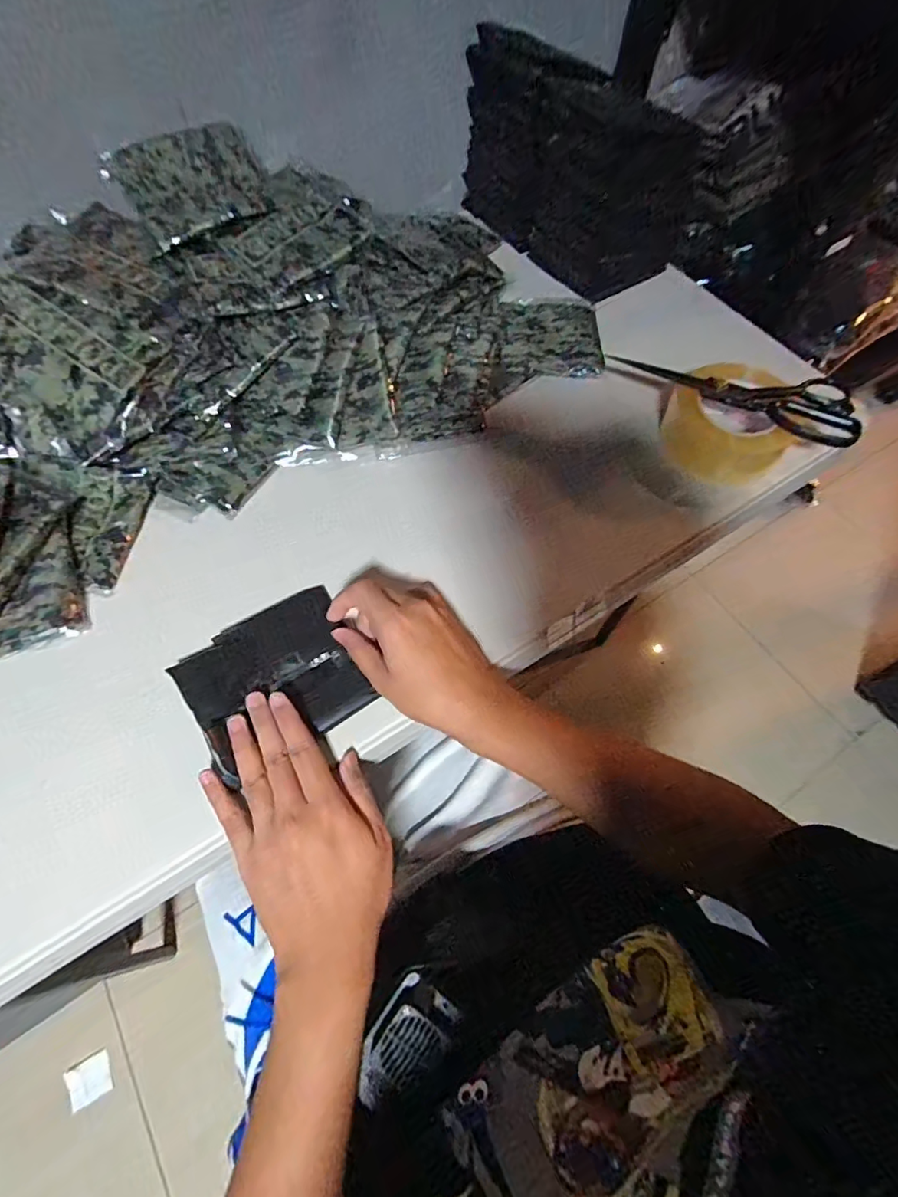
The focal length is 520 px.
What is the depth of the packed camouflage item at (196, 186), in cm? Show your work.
Opposite edges: (128, 204), (255, 152)
Physical size ≈ 13.6 cm
Size in pixels = √((255 − 128)² + (204 − 152)²) = 137 px
Depth = focal length × physical size ÷ size in pixels = 520 × 13.6 ÷ 137 = 51.6 cm
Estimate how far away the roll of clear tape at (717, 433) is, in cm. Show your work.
Opposite edges: (660, 442), (798, 442)
Physical size ≈ 14.6 cm
Size in pixels = 798 − 660 = 138 px
Depth = focal length × physical size ÷ size in pixels = 520 × 14.6 ÷ 138 = 55.0 cm
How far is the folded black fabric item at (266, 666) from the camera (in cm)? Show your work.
Opposite edges: (212, 766), (371, 685)
Physical size ≈ 14.4 cm
Size in pixels = √((371 − 212)² + (766 − 685)²) = 178 px
Depth = focal length × physical size ÷ size in pixels = 520 × 14.4 ÷ 178 = 42.1 cm
